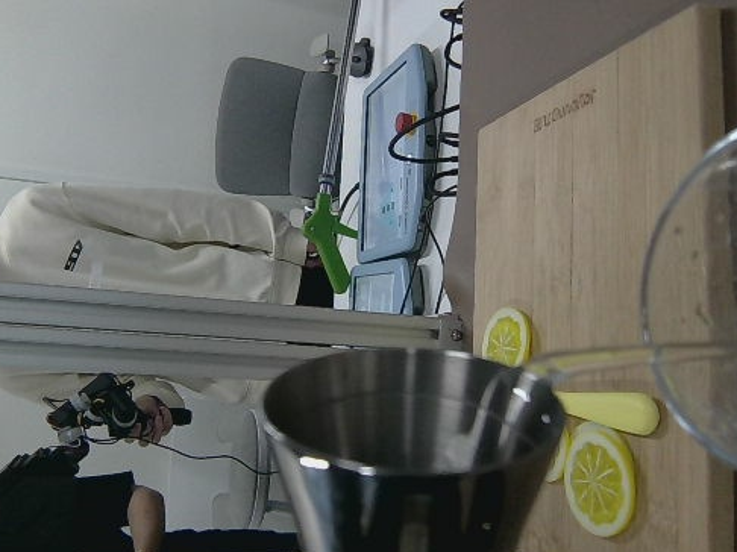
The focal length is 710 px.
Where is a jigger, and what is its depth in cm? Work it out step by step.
Pixel: (432, 520)
Opposite edges: (284, 483), (540, 483)
Size in the image = 540 - 284 = 256 px
Physical size ~ 6.7 cm
Depth = focal length * physical size / size in the image = 710 * 6.7 / 256 = 18.6 cm
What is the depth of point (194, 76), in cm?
260.9
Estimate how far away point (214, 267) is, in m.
1.500
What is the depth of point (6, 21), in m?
2.430
